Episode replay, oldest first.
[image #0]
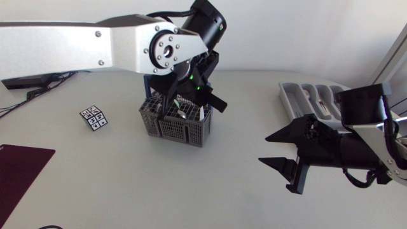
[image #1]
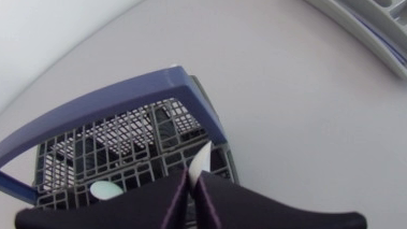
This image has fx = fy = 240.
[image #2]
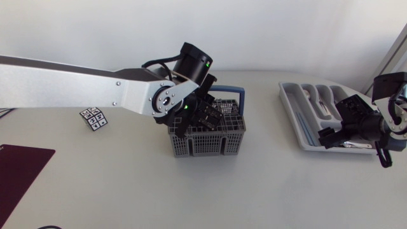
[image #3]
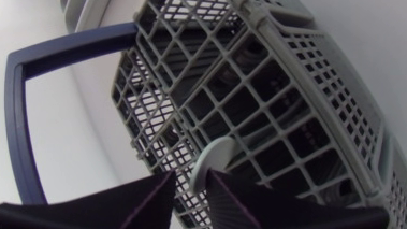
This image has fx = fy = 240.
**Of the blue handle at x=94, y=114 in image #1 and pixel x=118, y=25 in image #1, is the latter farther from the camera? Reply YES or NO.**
YES

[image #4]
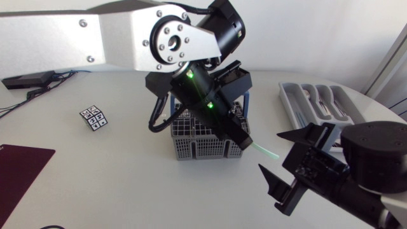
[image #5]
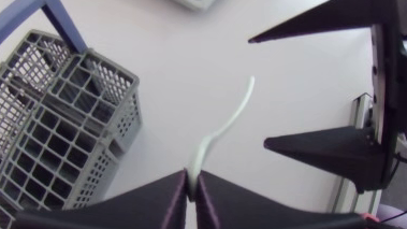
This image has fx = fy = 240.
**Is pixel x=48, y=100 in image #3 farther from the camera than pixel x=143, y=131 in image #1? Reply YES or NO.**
YES

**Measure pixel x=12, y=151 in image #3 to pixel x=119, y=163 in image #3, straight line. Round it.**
50 cm

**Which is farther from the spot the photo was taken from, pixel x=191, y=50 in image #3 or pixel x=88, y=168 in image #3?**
pixel x=88, y=168 in image #3

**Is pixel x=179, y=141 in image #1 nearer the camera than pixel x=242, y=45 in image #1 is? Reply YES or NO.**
YES

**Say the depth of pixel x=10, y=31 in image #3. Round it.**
59 cm

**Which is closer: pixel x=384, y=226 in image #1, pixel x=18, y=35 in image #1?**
pixel x=384, y=226 in image #1

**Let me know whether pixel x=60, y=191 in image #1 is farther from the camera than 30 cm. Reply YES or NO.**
NO

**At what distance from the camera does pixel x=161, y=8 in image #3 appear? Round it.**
14 cm

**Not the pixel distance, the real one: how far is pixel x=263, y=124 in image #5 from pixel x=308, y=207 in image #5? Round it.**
14 cm

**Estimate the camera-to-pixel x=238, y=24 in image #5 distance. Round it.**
40 cm

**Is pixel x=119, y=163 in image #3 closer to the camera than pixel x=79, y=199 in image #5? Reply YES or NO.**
NO

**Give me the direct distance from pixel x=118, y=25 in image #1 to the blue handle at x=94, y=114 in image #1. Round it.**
48 cm

